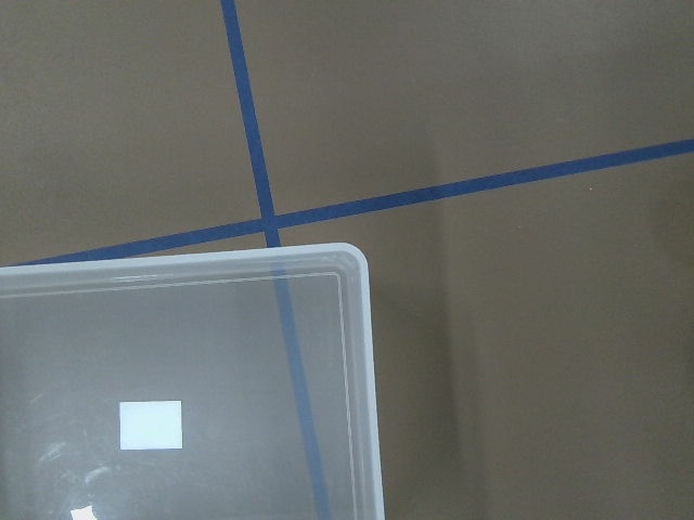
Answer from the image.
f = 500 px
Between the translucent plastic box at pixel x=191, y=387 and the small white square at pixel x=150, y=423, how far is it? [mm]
Approximately 40 mm
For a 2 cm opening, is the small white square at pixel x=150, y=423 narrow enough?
No
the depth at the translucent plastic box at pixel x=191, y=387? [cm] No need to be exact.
Approximately 37 cm
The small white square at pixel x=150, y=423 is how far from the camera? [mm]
Approximately 370 mm
